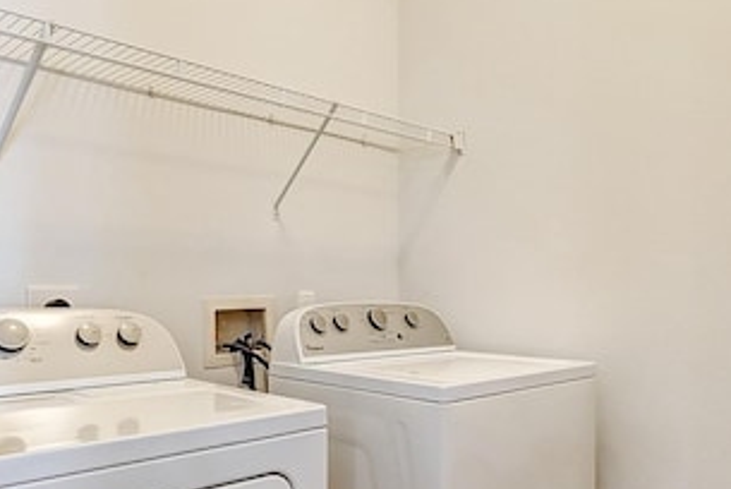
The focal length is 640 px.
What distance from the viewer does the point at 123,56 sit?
63.0 inches

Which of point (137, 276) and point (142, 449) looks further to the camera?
point (137, 276)

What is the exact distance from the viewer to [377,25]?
2275mm

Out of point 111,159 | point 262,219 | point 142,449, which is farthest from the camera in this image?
point 262,219

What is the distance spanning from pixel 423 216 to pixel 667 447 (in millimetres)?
1039

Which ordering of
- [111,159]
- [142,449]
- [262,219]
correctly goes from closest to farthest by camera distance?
[142,449], [111,159], [262,219]

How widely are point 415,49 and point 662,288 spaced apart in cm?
118

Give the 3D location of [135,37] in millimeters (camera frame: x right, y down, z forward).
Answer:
(-562, -498, 1640)

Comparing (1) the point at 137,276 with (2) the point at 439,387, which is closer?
(2) the point at 439,387

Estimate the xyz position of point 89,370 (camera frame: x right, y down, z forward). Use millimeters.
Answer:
(-538, 250, 1249)

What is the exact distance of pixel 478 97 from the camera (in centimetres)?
204

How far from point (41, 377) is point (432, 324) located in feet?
3.61

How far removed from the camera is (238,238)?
5.94ft

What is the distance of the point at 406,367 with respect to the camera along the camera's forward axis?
1.56 metres

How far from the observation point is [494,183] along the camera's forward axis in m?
1.97

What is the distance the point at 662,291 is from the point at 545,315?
34 centimetres

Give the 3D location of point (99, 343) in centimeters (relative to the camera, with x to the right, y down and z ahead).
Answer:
(-53, 20, 128)

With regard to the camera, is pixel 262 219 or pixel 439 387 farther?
pixel 262 219

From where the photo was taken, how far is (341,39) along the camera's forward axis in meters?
2.15

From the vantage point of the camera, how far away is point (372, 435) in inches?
52.5

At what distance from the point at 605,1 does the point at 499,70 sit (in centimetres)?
35

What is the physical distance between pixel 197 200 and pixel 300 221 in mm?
352

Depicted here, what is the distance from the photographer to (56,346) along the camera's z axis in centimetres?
123
